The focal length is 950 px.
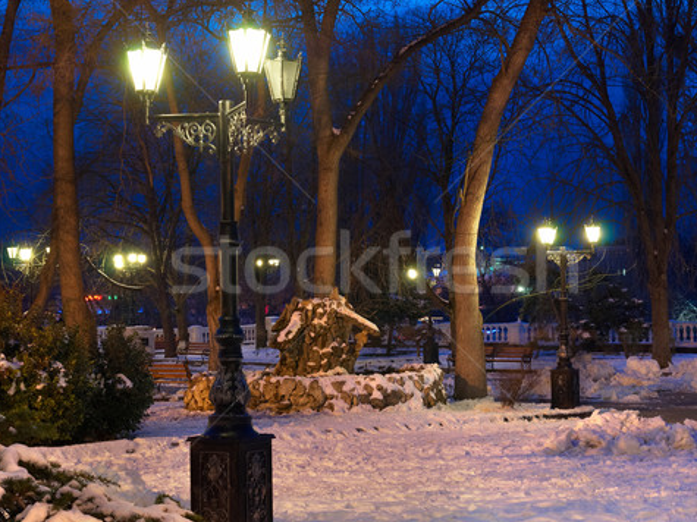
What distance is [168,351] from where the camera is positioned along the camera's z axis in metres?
36.8

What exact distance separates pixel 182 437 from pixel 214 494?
5785mm

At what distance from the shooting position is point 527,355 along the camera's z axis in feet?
88.7

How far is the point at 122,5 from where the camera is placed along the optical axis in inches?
642

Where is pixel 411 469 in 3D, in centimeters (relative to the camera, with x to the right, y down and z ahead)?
(75, 250, 1134)

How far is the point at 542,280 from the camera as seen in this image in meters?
34.7

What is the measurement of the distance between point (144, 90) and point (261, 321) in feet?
106

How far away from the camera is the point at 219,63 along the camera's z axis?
31.5 m

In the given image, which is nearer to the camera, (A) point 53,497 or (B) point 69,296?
(A) point 53,497

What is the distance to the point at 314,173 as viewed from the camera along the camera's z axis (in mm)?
36874

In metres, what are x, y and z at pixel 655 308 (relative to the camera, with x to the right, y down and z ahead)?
(8.73, 1.36, 26.89)

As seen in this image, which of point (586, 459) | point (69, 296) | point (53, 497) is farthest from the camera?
point (69, 296)

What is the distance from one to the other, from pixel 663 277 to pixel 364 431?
14.8 meters

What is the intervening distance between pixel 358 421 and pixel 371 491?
18.2 feet

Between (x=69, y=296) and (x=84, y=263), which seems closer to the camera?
(x=69, y=296)

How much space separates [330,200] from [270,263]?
24.8m

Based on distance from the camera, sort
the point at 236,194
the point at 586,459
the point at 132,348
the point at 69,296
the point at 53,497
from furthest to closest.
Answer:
the point at 236,194, the point at 69,296, the point at 132,348, the point at 586,459, the point at 53,497

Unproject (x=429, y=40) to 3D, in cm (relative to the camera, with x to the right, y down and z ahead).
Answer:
(158, -432, 1861)

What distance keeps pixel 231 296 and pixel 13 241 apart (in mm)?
28237

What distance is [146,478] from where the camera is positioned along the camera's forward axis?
10.4 meters

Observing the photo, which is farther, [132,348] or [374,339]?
[374,339]

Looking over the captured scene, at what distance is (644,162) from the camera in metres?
37.1

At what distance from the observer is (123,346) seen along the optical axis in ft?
45.9
